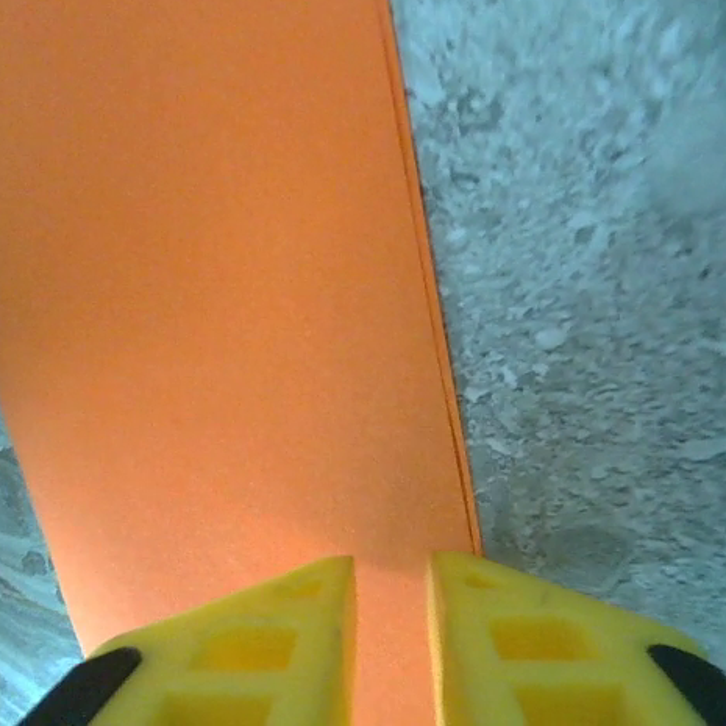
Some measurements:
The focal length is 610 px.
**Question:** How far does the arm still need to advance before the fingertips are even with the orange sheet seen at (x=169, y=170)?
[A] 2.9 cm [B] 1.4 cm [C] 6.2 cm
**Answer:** A

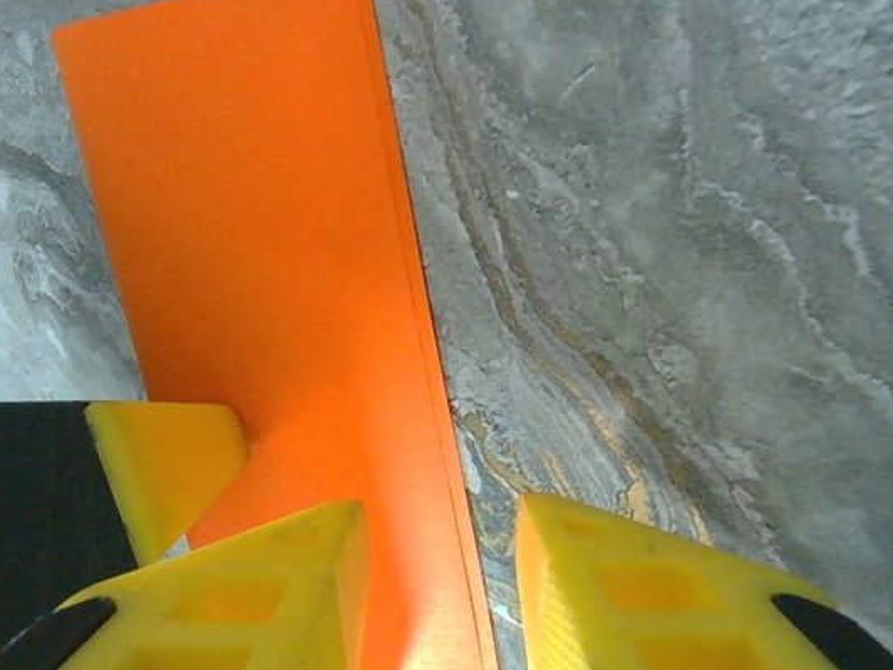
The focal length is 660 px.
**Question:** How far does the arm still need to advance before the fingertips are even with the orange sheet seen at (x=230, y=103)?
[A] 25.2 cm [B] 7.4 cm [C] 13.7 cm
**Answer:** B

